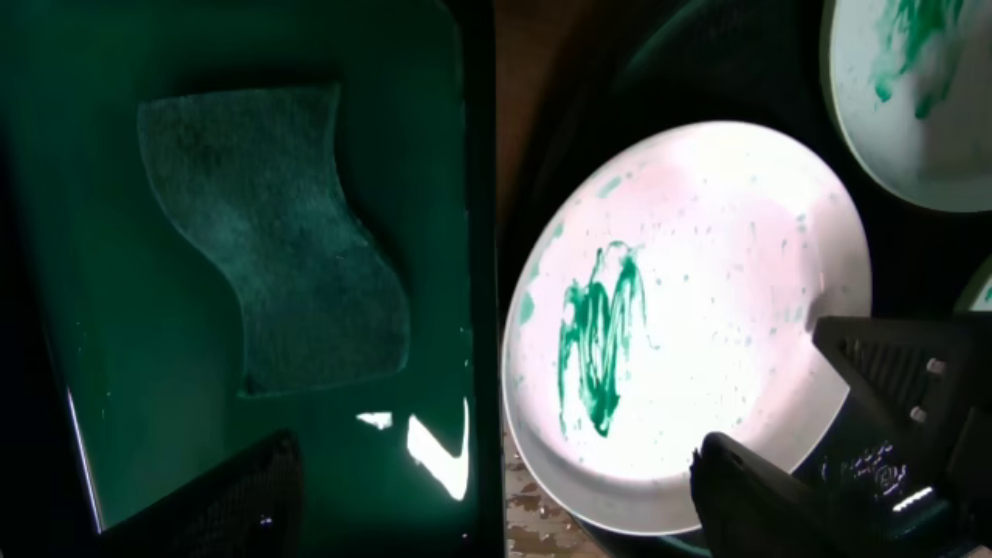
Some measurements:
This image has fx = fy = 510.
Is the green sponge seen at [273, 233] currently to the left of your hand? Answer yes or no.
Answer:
Yes.
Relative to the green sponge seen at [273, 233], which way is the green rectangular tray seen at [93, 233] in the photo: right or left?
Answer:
Left.
